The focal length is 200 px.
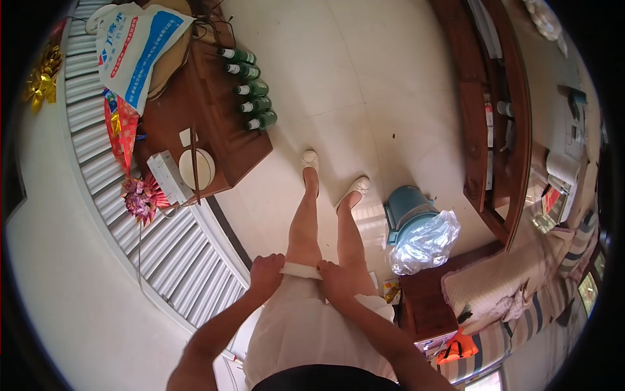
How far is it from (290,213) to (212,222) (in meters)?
0.465

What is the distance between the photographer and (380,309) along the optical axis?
1.482ft

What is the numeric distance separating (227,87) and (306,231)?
1.991 ft

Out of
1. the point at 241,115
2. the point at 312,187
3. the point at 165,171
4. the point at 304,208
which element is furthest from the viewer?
the point at 312,187

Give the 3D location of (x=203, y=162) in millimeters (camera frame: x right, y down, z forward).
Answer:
(-293, -88, 497)

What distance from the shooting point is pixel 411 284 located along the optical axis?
3.609ft

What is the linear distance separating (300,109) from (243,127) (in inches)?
12.00

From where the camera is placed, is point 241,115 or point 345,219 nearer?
point 241,115

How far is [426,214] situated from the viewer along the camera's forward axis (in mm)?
707

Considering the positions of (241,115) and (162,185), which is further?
(241,115)

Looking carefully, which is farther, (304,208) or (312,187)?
(312,187)

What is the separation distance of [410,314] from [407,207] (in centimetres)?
65.5

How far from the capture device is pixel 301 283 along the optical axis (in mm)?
480

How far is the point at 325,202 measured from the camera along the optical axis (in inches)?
41.49

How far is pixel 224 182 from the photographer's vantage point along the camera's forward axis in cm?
57.9

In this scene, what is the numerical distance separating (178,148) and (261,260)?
47.9cm

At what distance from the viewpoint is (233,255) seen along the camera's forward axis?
46.65 inches

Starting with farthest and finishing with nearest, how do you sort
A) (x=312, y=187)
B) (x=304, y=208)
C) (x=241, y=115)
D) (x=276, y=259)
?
(x=312, y=187) > (x=304, y=208) > (x=241, y=115) > (x=276, y=259)

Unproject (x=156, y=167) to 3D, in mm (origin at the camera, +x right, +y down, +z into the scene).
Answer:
(-528, -94, 543)

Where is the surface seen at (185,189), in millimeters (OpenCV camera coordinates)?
(-424, -17, 596)

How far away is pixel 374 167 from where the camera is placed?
0.947 meters

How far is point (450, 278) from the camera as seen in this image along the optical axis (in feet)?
3.203

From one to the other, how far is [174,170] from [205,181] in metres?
0.169
